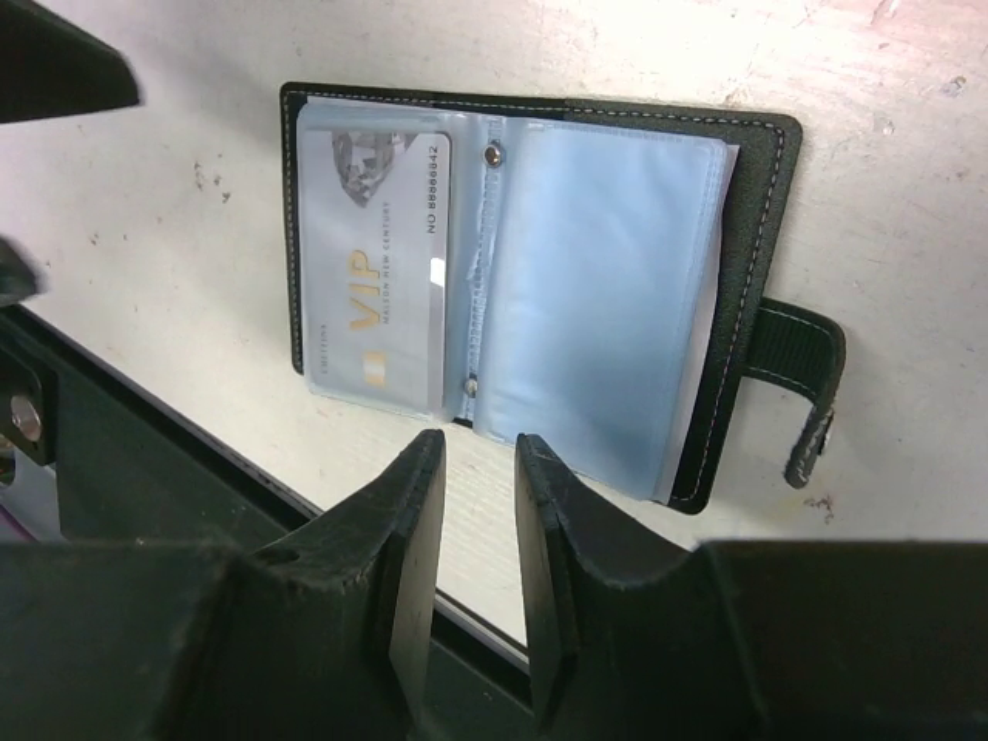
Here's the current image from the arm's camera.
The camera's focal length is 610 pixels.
<question>Estimate the camera's range to the white credit card at (372, 186). In millimetres, please. Answer in a sentence.</question>
<answer>The white credit card at (372, 186) lies at roughly 188 millimetres from the camera.</answer>
<question>how long the white credit card at (372, 186) is, in millimetres? Answer in a sentence.</question>
<answer>The longest side of the white credit card at (372, 186) is approximately 89 millimetres.</answer>
<question>distance camera the card holder at (800, 358)
In millimetres, please. Answer in a sentence.</question>
<answer>The card holder at (800, 358) has a depth from the camera of 150 millimetres.</answer>
